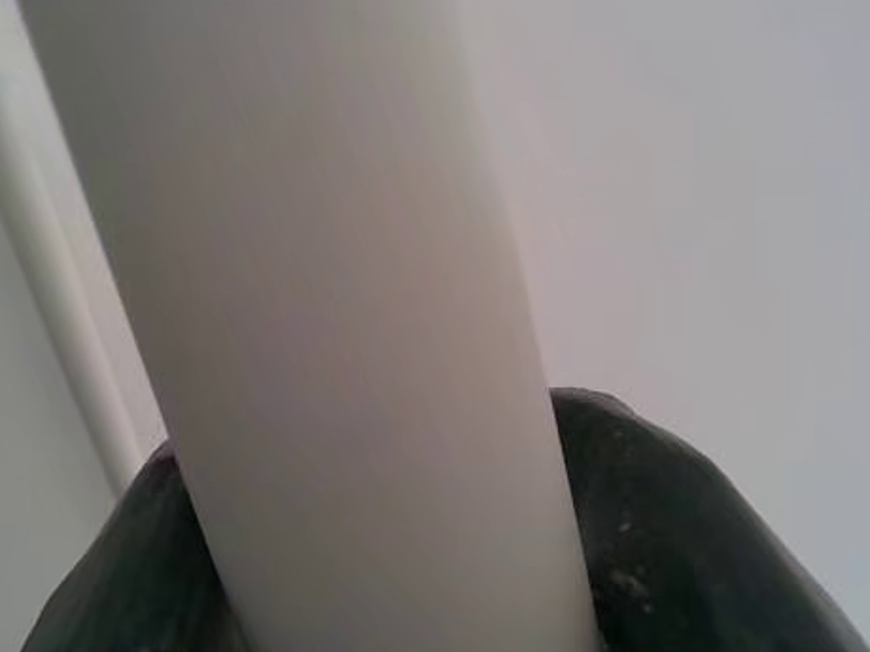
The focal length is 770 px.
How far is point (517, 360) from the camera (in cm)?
6.5
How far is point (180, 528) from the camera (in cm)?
6.9
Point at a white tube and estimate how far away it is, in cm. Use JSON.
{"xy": [258, 84], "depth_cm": 5.8}
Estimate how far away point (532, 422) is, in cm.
6.5
